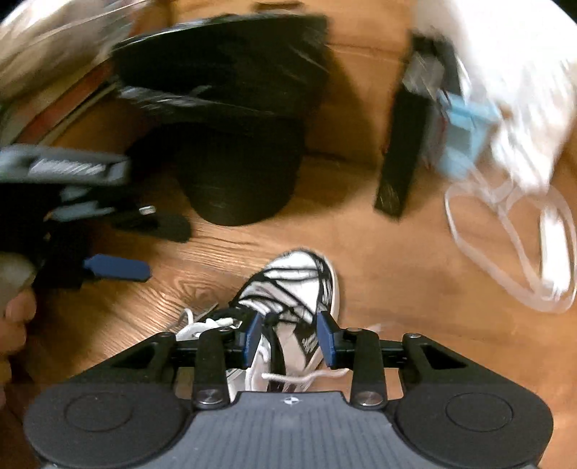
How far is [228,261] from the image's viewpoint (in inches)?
14.57

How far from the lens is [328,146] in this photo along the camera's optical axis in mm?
508

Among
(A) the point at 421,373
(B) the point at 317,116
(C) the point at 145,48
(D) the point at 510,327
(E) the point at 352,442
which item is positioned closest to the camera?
(E) the point at 352,442

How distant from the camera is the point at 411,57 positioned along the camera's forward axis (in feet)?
0.996

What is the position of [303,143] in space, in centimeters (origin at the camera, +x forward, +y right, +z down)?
(36.2, 2.1, -16.0)

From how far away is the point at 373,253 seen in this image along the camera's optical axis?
374 mm

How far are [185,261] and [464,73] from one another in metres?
0.749

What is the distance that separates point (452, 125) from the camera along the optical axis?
40.7cm

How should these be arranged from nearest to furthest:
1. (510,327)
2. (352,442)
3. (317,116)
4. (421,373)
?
1. (352,442)
2. (421,373)
3. (510,327)
4. (317,116)

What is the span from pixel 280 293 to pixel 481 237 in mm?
383

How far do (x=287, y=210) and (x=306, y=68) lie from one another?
238 mm

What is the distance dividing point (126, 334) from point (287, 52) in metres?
0.380

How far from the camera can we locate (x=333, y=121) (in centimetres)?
45.9

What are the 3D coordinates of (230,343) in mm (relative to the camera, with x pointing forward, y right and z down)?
(92, -21, 32)

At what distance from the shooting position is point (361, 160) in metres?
0.504

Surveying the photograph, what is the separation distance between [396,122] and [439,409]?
0.346 metres

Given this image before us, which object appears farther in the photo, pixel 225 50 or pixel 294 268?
pixel 294 268

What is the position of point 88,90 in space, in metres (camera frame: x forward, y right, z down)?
(0.261, -0.306, -0.251)

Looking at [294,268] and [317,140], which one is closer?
[294,268]

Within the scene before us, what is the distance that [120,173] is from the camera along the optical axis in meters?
0.098

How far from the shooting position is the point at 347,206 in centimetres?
43.4

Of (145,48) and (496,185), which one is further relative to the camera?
(496,185)

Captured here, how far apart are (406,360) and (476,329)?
0.311 m
